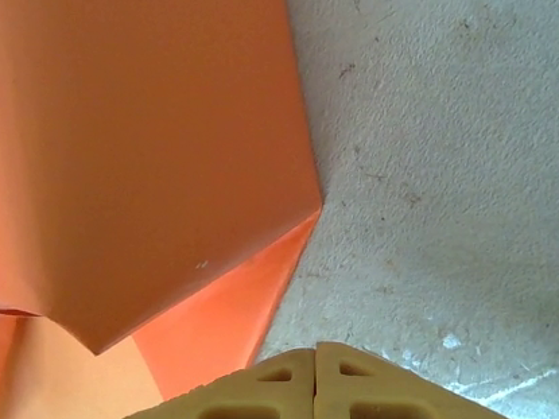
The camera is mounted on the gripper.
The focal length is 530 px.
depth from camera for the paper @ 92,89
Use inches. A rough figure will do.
~3 inches

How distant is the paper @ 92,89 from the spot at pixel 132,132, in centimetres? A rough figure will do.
~1 centimetre

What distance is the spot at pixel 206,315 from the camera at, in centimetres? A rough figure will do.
~14 centimetres

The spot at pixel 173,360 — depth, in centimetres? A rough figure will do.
~15 centimetres

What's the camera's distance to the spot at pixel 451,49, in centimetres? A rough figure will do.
~10 centimetres

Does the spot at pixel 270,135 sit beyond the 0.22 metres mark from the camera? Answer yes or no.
no

